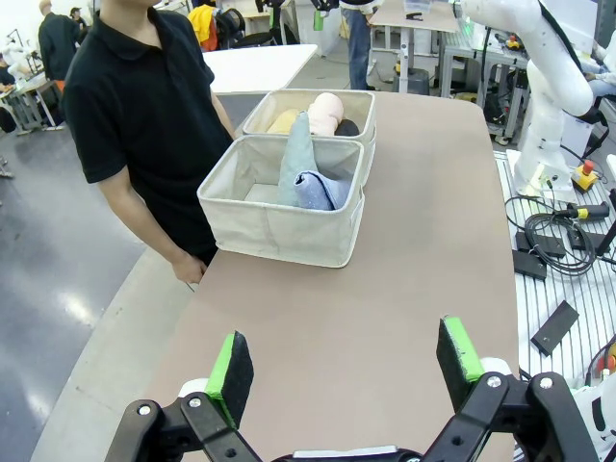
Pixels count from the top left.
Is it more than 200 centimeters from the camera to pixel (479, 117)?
No

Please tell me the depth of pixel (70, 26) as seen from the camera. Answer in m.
2.648 meters

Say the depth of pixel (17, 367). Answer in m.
1.442 meters

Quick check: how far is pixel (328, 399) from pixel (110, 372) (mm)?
1426 millimeters

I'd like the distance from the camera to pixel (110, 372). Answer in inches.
56.0 inches

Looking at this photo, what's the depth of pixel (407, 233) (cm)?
68.6 centimeters

